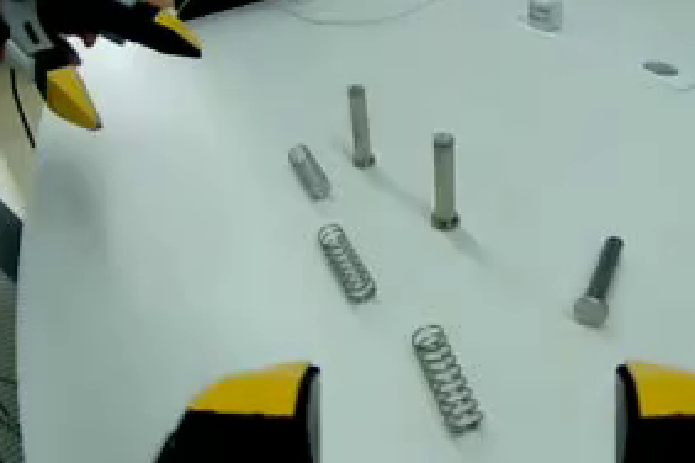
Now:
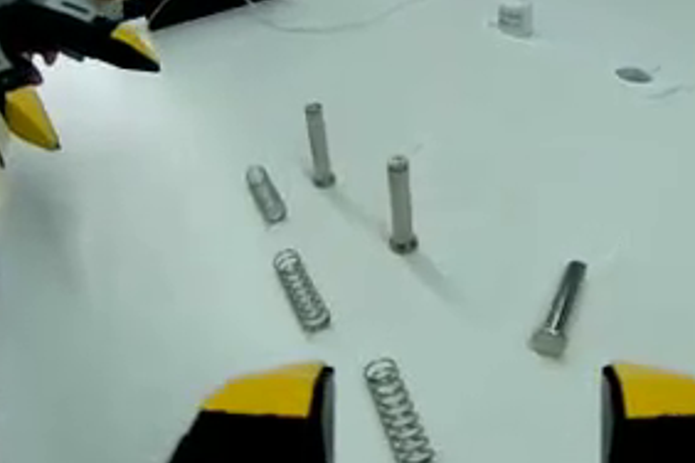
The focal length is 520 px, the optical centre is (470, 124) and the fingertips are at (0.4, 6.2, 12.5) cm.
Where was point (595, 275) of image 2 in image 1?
[631, 251]
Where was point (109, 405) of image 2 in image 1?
[140, 386]
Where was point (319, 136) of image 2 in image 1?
[360, 118]
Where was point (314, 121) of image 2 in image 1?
[356, 103]
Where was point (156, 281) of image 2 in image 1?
[197, 258]
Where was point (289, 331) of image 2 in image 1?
[334, 302]
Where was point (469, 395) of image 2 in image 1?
[514, 362]
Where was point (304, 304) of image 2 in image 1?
[349, 276]
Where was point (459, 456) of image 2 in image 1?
[502, 424]
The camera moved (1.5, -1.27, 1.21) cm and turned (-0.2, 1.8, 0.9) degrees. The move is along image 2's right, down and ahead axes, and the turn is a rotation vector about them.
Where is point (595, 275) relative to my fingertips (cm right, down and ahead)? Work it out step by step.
Match in image 1: (631, 251)
Lens distortion: small
Without the rotation = (631, 251) rotated by (0.2, -1.8, -0.9) degrees = (615, 246)
Parallax in y = 246 − 275 = -29 px
Pixels from centre = 246 − 124 = 122 px
Depth = (focal length × move down − pixels from centre × move ahead) / parallax = (520 × (-1.27) − 122 × 1.21) / (-29) = (-660.4 − 147.62) / (-29) = -808.02 / (-29) = 27.9 cm
Right of the camera ≈ 7.0 cm
Down from the camera ≈ 8.5 cm
From the fingertips = (right, down, depth) − fingertips = (7.0, 8.5, 27.9) − (0.4, 6.2, 12.5) = (6.6, 2.3, 15.4) cm
Between the fingers? no
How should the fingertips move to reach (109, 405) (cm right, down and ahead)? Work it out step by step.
Match in image 1: (140, 386)
Lens distortion: too large to triangulate
Depth by eye ≈ 17.7 cm
Right of the camera ≈ -17.3 cm
Down from the camera ≈ 13.4 cm
From the fingertips = (right, down, depth) − fingertips = (-17.3, 13.4, 17.7) − (0.4, 6.2, 12.5) = (-17.7, 7.2, 5.2) cm
Between the fingers? no
